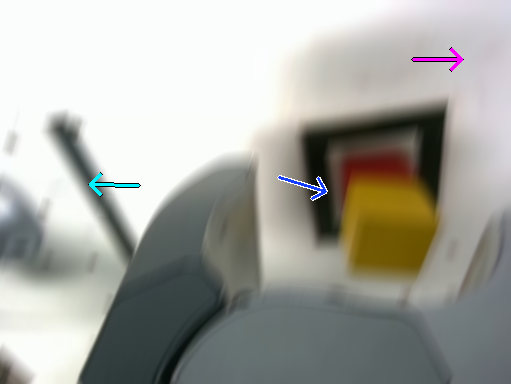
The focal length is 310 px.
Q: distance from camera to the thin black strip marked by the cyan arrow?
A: ~267 mm.
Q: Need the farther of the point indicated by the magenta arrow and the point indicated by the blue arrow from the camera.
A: The point indicated by the blue arrow.
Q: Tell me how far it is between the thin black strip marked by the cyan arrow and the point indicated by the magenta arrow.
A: ~288 mm.
